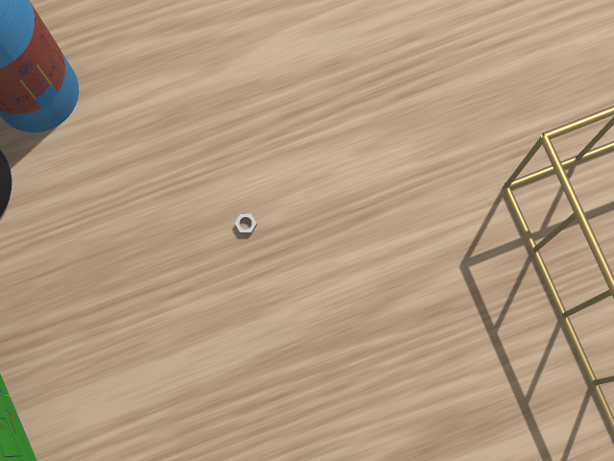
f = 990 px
**Question:** depth of the surface at (72, 82)
Tell me briefly.
**Answer:** Depth: 0.676m.

**Question:** Find the distance between the surface at (602, 112) and the camera. Answer in a sentence.
**Answer:** That's 0.566m.

**Question:** Depth to the nut at (241, 219), please. Tell me briefly.
**Answer:** Approximately 0.670m.

**Question:** How far into the scene is the surface at (535, 254), counting from the camera? Answer in a sentence.
**Answer:** The depth is 0.664m.

**Question:** What depth would a depth sensor at the camera report for the surface at (389, 291)? Tell me briefly.
**Answer:** 0.665m from the camera.

**Question:** Distance from camera to the surface at (24, 104): does it exceed 0.5m?
**Answer:** yes

**Question:** Give me the range from the camera to the surface at (279, 421). Tell me briefly.
**Answer:** Somewhere near 0.647m.

**Question:** Compute the norm of the vector from the nut at (241, 219) to the surface at (602, 112). Tell me briefly.
**Answer:** Somewhere around 0.244m.

